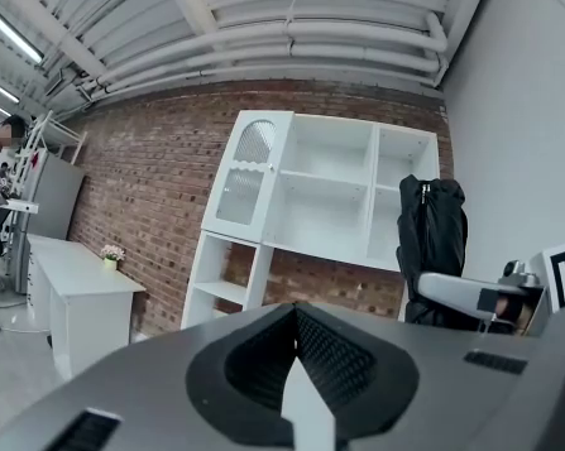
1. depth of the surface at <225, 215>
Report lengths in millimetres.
828
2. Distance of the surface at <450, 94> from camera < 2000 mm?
yes
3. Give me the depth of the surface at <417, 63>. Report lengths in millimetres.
771
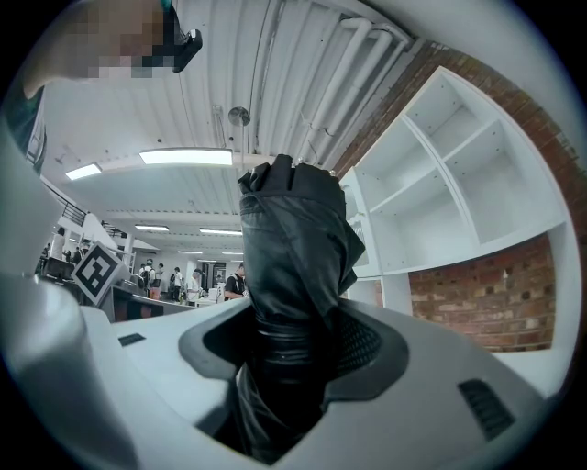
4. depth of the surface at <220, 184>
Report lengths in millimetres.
2268
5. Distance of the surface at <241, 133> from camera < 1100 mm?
no
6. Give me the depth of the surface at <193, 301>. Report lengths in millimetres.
2680
